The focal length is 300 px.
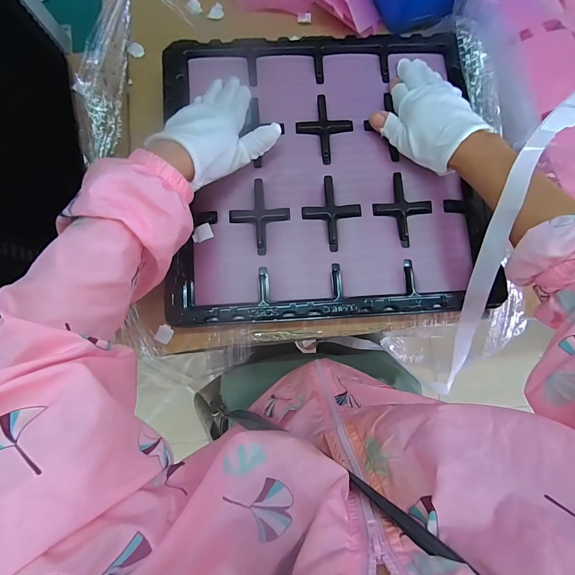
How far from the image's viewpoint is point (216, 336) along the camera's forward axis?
1.194 feet

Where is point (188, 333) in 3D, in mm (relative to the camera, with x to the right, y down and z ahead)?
(-120, 55, 363)

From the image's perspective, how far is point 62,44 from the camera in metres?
0.406

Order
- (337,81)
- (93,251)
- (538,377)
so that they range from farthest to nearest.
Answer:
(337,81) → (538,377) → (93,251)

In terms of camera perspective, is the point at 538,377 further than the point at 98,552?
Yes

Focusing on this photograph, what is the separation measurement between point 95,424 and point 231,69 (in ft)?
1.304

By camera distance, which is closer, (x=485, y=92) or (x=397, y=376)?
(x=485, y=92)

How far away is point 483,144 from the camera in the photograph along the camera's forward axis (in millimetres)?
301

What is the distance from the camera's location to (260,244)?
338 mm

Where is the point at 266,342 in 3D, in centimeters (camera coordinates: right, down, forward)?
(-2.5, 6.7, 36.8)

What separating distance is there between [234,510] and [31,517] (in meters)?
0.115

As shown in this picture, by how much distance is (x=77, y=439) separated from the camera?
167mm

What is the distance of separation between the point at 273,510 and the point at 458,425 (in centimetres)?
15.3

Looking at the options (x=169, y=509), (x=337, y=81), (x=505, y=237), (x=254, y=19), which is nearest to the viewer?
(x=169, y=509)

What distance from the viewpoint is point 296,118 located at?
361mm

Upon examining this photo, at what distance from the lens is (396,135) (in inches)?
13.08

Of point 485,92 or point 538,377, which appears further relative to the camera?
point 485,92

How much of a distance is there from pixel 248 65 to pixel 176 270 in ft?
0.874

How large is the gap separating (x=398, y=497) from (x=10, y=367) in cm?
27.1

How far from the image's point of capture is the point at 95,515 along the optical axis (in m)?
0.153

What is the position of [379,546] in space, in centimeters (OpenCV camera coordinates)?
(5.1, 14.4, 16.8)

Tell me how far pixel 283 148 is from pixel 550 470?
0.366 metres

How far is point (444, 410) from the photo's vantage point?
250 mm
